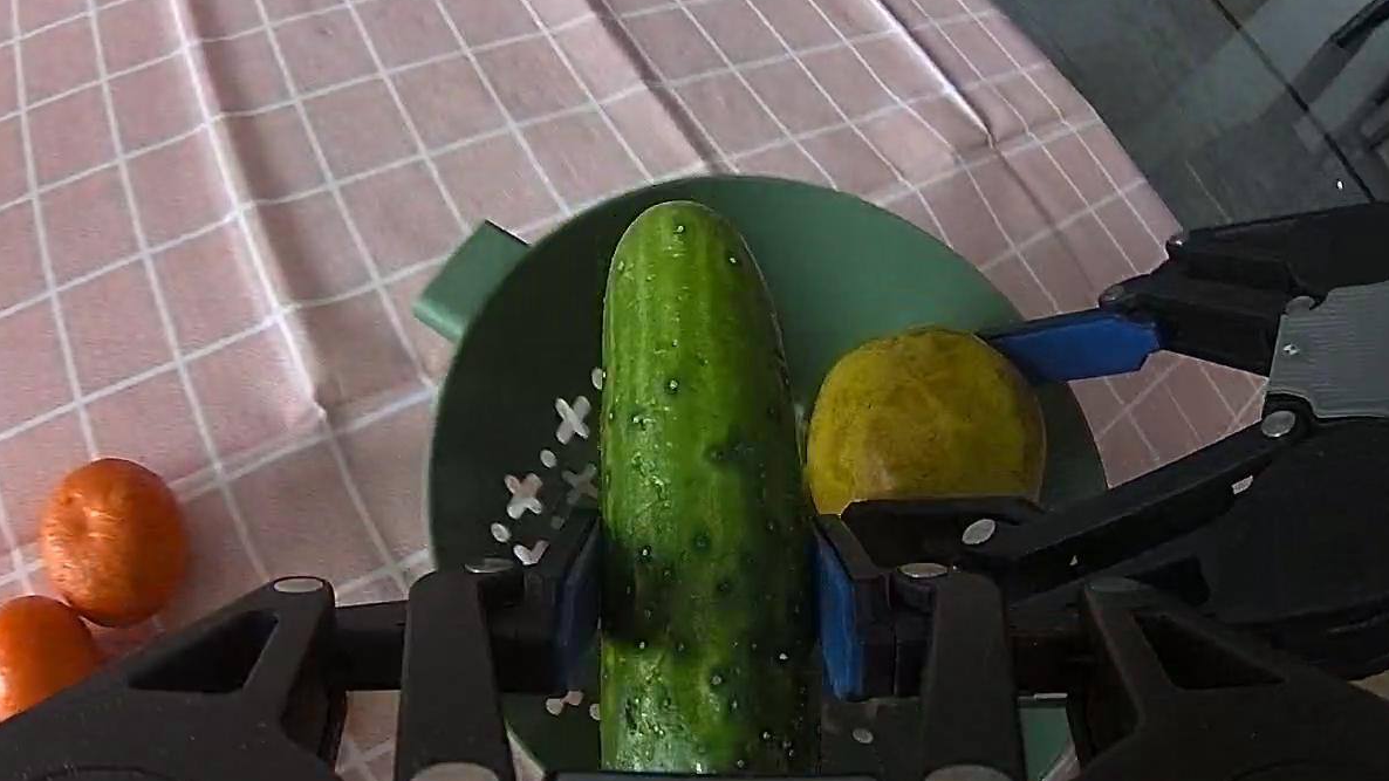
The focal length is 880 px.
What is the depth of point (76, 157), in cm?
26.0
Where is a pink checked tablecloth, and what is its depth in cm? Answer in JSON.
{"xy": [240, 70], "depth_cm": 30.2}
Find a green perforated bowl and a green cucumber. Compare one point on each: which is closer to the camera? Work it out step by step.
Green perforated bowl: at (897, 269), depth ≈ 27.0 cm
Green cucumber: at (691, 504), depth ≈ 12.9 cm
Depths: 12.9 < 27.0
Answer: green cucumber
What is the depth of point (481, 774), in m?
0.063
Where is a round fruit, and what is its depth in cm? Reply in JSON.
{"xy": [926, 422], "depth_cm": 19.5}
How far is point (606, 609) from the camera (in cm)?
12.7
